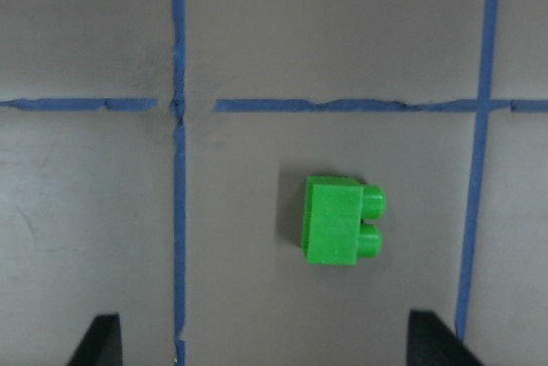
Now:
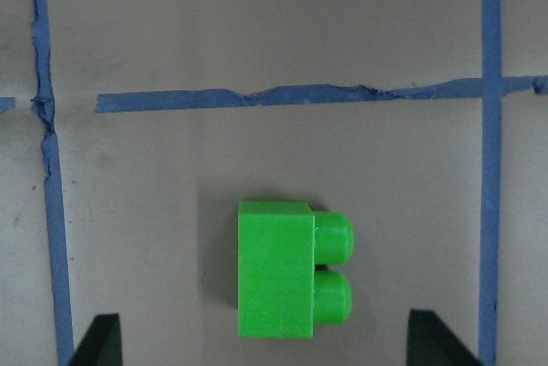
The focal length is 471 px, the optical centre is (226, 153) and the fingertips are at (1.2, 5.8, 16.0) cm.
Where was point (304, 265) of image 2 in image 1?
[353, 218]
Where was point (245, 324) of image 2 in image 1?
[312, 255]
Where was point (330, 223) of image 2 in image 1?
[372, 192]
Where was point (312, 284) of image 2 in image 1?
[358, 231]
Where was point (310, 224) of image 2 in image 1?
[359, 193]
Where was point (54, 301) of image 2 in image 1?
[174, 238]
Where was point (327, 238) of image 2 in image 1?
[370, 202]
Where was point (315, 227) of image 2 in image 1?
[362, 195]
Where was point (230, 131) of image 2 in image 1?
[305, 128]
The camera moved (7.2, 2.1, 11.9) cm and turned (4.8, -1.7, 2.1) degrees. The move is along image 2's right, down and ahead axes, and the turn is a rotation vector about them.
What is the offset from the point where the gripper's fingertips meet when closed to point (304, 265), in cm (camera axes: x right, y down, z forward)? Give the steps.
Match in image 1: (353, 218)
Lens distortion: small
Corrected for the turn = (353, 218) rotated by (-4.8, 1.7, -2.1) degrees = (373, 254)
Parallax in x = 373 - 304 = 69 px
Pixels from centre = 373 - 226 = 147 px
Depth = (focal length · move right - pixels from centre · move ahead) / parallax = (471 · 7.2 - 147 · 11.9) / 69 = (3391.2 - 1749.3) / 69 = 1641.9 / 69 = 23.8 cm
Right of the camera = (x - centre x) · depth / focal length = (304 - 226) · 23.8 / 471 = 3.9 cm
Down from the camera = (y - centre y) · depth / focal length = (265 - 153) · 23.8 / 471 = 5.7 cm
Offset = (right, down, depth) - fingertips = (3.9, 5.7, 23.8) - (1.2, 5.8, 16.0) = (2.7, -0.1, 7.8) cm
If I closed now, would that point be between the fingertips? no
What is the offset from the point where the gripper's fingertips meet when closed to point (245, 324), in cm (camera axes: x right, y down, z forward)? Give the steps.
Match in image 1: (312, 255)
Lens distortion: small
Corrected for the turn = (312, 255) rotated by (-4.8, 1.7, -2.1) degrees = (333, 294)
Parallax in x = 333 - 245 = 88 px
Pixels from centre = 333 - 226 = 107 px
Depth = (focal length · move right - pixels from centre · move ahead) / parallax = (471 · 7.2 - 107 · 11.9) / 88 = (3391.2 - 1273.3) / 88 = 2117.9 / 88 = 24.1 cm
Right of the camera = (x - centre x) · depth / focal length = (245 - 226) · 24.1 / 471 = 1.0 cm
Down from the camera = (y - centre y) · depth / focal length = (324 - 153) · 24.1 / 471 = 8.7 cm
Offset = (right, down, depth) - fingertips = (1.0, 8.7, 24.1) - (1.2, 5.8, 16.0) = (-0.2, 2.9, 8.1) cm
If I closed now, would that point be between the fingertips? no
